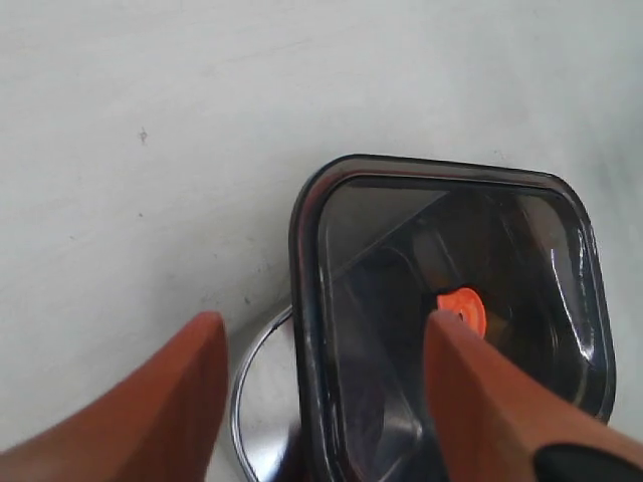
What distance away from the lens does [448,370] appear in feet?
0.330

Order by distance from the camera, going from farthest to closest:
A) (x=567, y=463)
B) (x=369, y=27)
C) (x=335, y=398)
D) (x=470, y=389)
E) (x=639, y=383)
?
(x=639, y=383) → (x=369, y=27) → (x=335, y=398) → (x=470, y=389) → (x=567, y=463)

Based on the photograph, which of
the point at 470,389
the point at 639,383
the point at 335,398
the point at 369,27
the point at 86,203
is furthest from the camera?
the point at 639,383

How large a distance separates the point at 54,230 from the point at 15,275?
2.3cm

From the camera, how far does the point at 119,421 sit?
7.3 cm

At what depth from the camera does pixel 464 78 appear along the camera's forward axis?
0.402 metres

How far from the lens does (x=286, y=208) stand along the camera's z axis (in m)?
0.282

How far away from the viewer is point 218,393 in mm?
110

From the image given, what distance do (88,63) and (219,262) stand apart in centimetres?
11.3

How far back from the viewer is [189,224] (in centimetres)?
24.7

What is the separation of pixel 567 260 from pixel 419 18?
21.0 cm

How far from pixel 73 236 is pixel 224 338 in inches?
5.28

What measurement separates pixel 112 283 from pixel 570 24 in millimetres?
518

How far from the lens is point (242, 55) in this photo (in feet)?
0.936

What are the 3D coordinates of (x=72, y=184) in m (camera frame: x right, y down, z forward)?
(-0.109, -0.015, 0.221)

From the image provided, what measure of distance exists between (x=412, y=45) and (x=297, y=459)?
0.291m

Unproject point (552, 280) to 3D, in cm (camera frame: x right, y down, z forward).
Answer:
(14.7, 3.9, 31.6)

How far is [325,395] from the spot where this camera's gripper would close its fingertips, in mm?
73

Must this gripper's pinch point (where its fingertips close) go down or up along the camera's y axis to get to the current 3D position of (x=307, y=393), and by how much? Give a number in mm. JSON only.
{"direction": "down", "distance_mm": 33}

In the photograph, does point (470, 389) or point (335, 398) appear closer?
point (470, 389)

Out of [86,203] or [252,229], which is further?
[252,229]

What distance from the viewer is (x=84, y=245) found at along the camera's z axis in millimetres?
219

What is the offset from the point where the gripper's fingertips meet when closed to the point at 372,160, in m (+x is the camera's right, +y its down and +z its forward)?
(0.022, -0.058, 0.100)

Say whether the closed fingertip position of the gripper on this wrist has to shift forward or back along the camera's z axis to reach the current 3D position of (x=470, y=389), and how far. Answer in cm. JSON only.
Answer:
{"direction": "back", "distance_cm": 3.0}

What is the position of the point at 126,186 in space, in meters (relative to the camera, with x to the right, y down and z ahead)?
(-0.091, -0.015, 0.234)

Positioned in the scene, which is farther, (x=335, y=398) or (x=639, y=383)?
(x=639, y=383)

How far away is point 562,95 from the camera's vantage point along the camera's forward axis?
48.3 centimetres
